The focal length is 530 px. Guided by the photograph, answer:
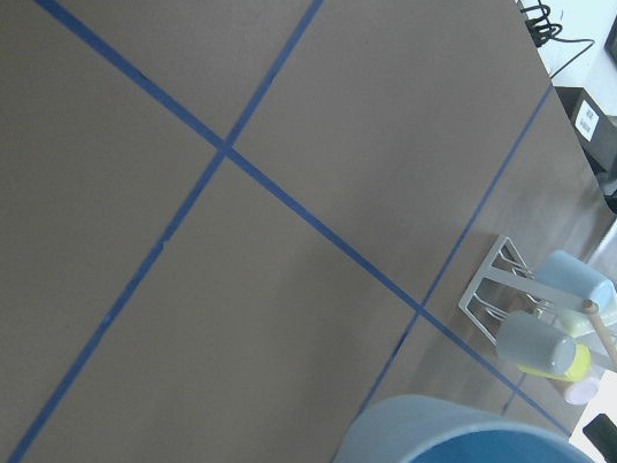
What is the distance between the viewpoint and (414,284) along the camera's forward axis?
0.719 meters

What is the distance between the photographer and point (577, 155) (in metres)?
0.915

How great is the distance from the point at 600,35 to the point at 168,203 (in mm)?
985

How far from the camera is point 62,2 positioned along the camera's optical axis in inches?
15.07

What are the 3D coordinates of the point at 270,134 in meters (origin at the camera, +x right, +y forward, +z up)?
(-0.037, 0.519, 0.093)

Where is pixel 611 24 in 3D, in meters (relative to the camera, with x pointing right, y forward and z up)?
(0.608, 1.081, 0.415)

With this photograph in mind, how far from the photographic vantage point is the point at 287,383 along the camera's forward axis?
61.6 centimetres

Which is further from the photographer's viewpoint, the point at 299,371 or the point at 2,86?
the point at 299,371

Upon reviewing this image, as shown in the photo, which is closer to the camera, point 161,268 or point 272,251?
point 161,268

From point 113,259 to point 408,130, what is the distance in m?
0.369

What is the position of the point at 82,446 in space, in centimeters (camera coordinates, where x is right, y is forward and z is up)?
(-20.3, 47.3, -19.3)

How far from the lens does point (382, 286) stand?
67.9 cm

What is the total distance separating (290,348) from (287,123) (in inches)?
9.91

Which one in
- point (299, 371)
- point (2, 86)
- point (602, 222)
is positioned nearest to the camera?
point (2, 86)

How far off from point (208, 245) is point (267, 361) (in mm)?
163

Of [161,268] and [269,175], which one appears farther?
[269,175]

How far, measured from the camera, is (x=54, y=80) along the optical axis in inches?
15.40

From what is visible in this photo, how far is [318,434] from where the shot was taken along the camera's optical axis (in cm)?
67.4

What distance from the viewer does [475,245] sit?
0.789 m

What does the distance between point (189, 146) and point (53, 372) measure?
22.2 cm

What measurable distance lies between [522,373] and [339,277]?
563 millimetres

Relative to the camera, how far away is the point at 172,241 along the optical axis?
48.1cm

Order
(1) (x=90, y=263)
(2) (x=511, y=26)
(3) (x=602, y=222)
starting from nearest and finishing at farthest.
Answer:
(1) (x=90, y=263) → (2) (x=511, y=26) → (3) (x=602, y=222)
